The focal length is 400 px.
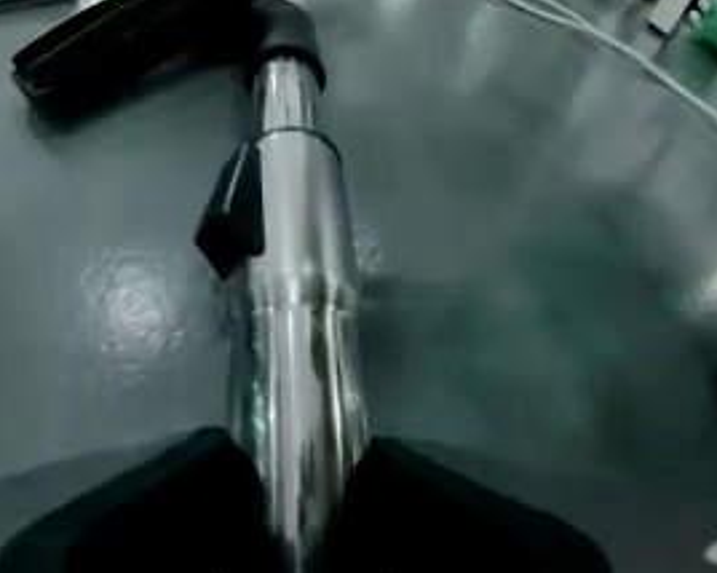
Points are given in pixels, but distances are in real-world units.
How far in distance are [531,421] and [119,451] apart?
12.9 cm

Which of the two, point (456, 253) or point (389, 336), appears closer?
point (389, 336)

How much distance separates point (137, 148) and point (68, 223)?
4.5cm

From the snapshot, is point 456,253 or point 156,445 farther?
point 456,253

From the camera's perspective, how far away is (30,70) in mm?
120

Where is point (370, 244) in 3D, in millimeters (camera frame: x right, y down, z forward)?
(5, -16, 155)

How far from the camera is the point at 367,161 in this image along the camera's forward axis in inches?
7.11

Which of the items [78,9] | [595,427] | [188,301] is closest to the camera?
[188,301]

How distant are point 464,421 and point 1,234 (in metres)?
0.171

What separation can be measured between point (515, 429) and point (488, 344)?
0.031 meters

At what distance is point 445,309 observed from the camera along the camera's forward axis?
0.150 metres

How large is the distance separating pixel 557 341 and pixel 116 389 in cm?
15.7

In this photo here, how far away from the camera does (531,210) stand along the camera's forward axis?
0.197 meters

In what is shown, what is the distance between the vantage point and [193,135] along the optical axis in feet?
0.511

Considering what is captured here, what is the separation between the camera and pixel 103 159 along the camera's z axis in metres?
0.136

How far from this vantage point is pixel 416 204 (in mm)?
174

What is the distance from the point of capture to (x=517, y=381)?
0.143 metres

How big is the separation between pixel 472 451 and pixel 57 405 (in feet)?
0.402

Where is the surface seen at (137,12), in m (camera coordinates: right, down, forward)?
(-0.102, -0.130, 0.147)

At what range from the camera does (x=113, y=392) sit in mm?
99

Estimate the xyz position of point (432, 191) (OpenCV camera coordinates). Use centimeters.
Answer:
(3.4, -4.3, 18.2)

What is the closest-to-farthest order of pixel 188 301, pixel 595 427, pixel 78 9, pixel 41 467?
pixel 41 467, pixel 188 301, pixel 595 427, pixel 78 9

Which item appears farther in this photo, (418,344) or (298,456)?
(418,344)
